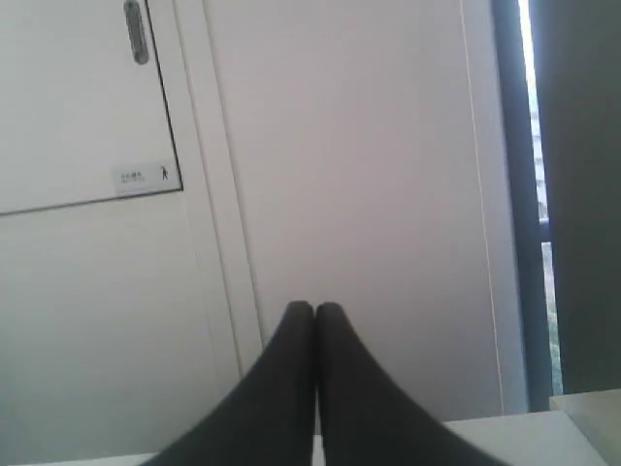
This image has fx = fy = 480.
Answer this for the image: the spot at (x=572, y=28) closer to the camera than the spot at (x=606, y=404)? Return a boolean.
=> False
Answer this for the image: the spot at (x=443, y=70) closer to the camera than the spot at (x=154, y=409)? Return a boolean.
=> True
Tell me how far into the scene the spot at (x=89, y=262) sits, measured from the camera. (in centimetres) No need to be exact. Leave out the unit.
=> 111
i need the depth for the spot at (x=164, y=67)
(in centimetres) No need to be exact. Leave out the unit.
=> 103
What distance separates the spot at (x=465, y=392) from the camera, in centimetres? No need to be exact. Leave out the unit.
=> 114
Q: distance between the spot at (x=606, y=404) and the spot at (x=154, y=409), in centimetres? No need to be exact. Leave out the unit.
=> 96
